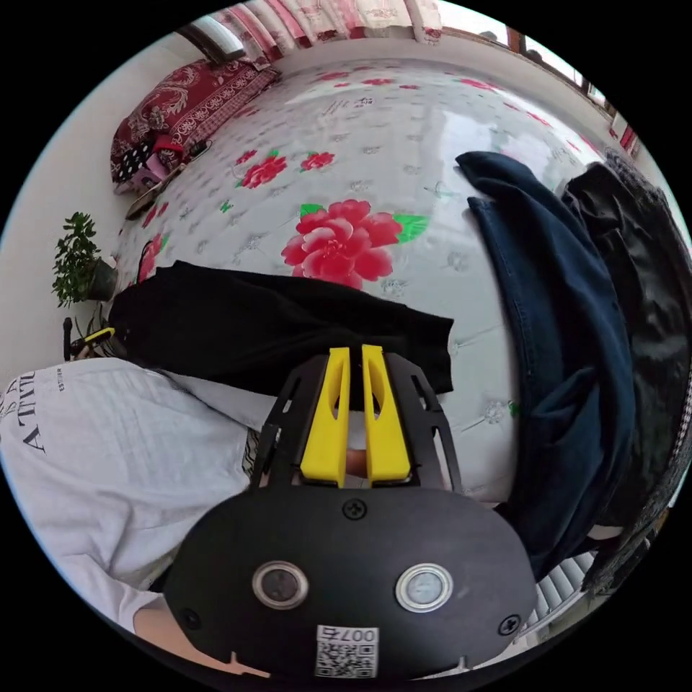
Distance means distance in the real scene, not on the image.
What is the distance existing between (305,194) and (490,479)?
0.74m

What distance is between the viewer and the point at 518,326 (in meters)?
0.27

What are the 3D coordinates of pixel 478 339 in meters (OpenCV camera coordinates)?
(0.222, -0.023, 0.302)

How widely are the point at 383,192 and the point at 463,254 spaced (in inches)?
8.80

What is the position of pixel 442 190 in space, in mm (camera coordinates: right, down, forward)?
(208, -358, 332)

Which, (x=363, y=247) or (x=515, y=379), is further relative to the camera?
(x=363, y=247)

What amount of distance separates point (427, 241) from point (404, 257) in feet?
0.20

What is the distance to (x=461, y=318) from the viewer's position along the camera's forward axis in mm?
311

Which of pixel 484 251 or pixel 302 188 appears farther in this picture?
pixel 302 188

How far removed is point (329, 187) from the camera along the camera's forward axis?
39.2cm

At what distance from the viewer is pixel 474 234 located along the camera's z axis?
312mm

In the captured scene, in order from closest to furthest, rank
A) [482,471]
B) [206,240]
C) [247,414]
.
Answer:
1. [482,471]
2. [247,414]
3. [206,240]

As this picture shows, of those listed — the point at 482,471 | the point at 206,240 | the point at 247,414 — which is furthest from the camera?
the point at 206,240

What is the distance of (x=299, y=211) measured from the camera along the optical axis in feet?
1.32

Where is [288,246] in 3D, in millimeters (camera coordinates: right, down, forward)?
(-130, -232, 397)

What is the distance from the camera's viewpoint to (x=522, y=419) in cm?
26.3

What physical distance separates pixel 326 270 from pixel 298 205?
0.711 feet

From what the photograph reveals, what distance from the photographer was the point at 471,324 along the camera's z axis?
0.31 meters

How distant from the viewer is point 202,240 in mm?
481

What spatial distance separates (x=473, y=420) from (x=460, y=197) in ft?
1.50

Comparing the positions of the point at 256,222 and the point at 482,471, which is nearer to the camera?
the point at 482,471

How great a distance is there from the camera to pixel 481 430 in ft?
0.95

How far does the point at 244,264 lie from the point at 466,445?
1.980ft
